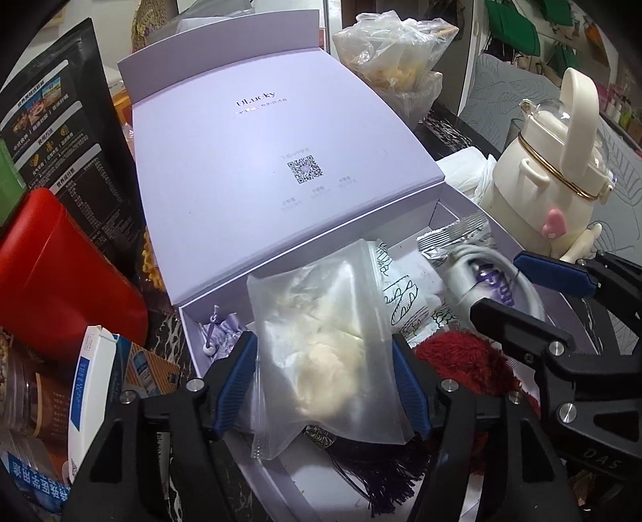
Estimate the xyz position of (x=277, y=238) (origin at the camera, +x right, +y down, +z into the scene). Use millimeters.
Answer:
(-25, -19, 142)

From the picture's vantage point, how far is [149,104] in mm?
152

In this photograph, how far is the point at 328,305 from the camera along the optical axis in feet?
0.364

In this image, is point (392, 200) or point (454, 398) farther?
point (392, 200)

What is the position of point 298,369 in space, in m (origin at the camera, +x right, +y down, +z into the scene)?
(-0.009, 0.043, 0.102)

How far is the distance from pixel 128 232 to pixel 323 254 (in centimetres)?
19.5

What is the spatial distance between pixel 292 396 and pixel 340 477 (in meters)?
0.080

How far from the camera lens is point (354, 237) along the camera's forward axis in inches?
6.56

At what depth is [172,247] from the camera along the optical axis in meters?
0.131

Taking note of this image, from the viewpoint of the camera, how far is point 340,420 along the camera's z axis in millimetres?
93

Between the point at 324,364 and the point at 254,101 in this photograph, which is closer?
the point at 324,364

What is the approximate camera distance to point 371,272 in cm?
11.7

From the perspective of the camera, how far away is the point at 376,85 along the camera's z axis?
0.241 meters

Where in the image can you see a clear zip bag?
(321, 341)

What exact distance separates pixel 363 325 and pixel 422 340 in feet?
0.153

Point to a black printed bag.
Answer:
[68,140]

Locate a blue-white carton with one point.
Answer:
(92, 385)

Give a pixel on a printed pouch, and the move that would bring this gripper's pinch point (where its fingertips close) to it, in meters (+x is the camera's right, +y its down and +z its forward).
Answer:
(405, 297), offset (0.046, -0.021, -0.005)

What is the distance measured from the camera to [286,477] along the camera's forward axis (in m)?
0.109

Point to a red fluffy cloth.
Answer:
[461, 357]

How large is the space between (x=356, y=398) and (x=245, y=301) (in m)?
0.092

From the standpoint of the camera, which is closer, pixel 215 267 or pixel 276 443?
pixel 276 443

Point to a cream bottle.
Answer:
[550, 188]
